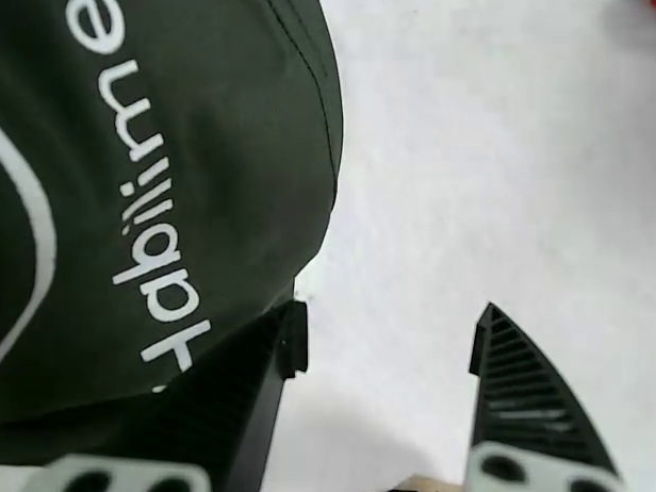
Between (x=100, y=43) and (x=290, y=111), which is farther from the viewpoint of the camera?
(x=290, y=111)

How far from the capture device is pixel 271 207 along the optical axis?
5.55 inches

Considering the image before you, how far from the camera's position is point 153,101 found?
108mm

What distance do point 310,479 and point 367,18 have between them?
0.19 metres

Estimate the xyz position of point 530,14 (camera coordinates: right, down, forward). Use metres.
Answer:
(0.064, -0.073, 0.154)

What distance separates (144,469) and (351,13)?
0.456ft

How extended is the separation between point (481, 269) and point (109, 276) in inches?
5.17

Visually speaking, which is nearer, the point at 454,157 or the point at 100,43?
the point at 100,43

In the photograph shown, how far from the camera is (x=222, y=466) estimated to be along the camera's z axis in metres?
0.08

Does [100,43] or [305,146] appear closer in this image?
[100,43]

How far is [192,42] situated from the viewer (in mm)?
113

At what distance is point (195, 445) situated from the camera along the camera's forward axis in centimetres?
8.2

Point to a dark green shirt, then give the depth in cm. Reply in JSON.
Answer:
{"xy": [151, 183], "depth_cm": 11.2}

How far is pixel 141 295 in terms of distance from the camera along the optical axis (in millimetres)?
122

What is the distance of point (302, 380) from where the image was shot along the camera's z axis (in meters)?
0.20

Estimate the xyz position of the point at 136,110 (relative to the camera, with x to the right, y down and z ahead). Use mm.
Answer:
(-42, -29, 105)

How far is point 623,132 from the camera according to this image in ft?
0.55

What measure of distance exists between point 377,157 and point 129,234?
91mm
